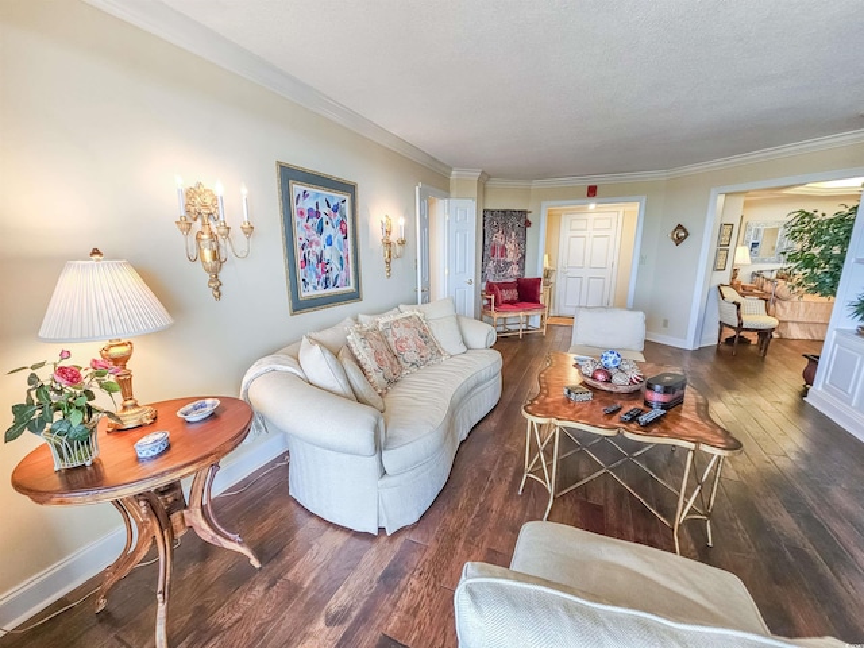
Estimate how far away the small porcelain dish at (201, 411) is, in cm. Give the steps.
Endpoints: (177, 416), (220, 401)
True size: about 19.1 cm
Apparent size = sqrt((220 - 177)^2 + (416 - 401)^2) = 46 px
Focal length: about 340 px
Depth = focal length * true size / apparent size = 340 * 19.1 / 46 = 141.2 cm
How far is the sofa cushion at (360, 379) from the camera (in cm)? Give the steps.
Endpoints: (339, 351), (383, 413)
True size: about 43.1 cm
Apparent size = sqrt((383 - 339)^2 + (413 - 351)^2) = 76 px
Depth = focal length * true size / apparent size = 340 * 43.1 / 76 = 192.8 cm
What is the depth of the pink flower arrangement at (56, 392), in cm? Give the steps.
Endpoints: (7, 373), (116, 373)
True size: about 33.0 cm
Apparent size = 116 - 7 = 109 px
Depth = focal length * true size / apparent size = 340 * 33.0 / 109 = 102.9 cm
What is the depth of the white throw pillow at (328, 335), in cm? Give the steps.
Endpoints: (352, 317), (330, 350)
True size: about 27.3 cm
Apparent size = sqrt((352 - 330)^2 + (350 - 317)^2) = 40 px
Depth = focal length * true size / apparent size = 340 * 27.3 / 40 = 232.1 cm
